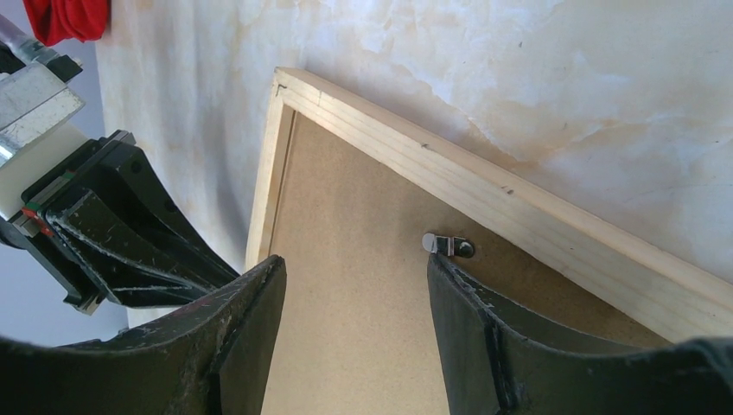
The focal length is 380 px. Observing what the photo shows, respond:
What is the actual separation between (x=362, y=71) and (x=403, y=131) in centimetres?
5.1

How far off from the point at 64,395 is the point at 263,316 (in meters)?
0.071

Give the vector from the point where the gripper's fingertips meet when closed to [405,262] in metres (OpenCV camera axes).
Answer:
(0.021, 0.003, 0.019)

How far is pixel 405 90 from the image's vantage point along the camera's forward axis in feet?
0.528

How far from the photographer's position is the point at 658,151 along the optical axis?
0.105 m

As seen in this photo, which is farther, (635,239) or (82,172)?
(82,172)

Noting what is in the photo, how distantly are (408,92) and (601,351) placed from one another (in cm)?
12.6

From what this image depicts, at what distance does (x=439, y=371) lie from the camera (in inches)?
6.30

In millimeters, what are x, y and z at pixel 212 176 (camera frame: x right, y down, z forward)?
(-127, -27, 305)

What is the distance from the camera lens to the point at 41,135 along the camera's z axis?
160 mm

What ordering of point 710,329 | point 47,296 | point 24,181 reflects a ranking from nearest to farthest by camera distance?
point 710,329 < point 24,181 < point 47,296

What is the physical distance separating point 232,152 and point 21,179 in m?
0.121

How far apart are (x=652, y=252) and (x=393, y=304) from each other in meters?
0.104

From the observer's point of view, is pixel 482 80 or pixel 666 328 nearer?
pixel 666 328

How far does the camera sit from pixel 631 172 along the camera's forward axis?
0.110 meters

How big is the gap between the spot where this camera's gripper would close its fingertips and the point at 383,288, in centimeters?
3.7

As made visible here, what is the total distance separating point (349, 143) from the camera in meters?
0.177

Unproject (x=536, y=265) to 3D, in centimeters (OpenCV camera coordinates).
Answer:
(5.7, 1.9, 12.5)

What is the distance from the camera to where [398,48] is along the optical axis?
0.524ft

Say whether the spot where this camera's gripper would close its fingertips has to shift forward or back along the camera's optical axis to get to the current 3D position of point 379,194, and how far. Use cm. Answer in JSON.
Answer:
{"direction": "forward", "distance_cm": 2.3}

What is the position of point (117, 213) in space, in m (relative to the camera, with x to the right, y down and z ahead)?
(-0.150, 0.002, 0.224)

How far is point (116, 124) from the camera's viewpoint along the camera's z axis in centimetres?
47.5

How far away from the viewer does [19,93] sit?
15.6 centimetres

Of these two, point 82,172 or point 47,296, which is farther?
point 47,296

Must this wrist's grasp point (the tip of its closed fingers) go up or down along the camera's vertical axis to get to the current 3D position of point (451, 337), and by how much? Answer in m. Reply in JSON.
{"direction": "down", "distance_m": 0.018}

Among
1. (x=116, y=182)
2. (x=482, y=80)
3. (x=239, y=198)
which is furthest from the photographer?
(x=239, y=198)

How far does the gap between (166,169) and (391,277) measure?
0.301 meters
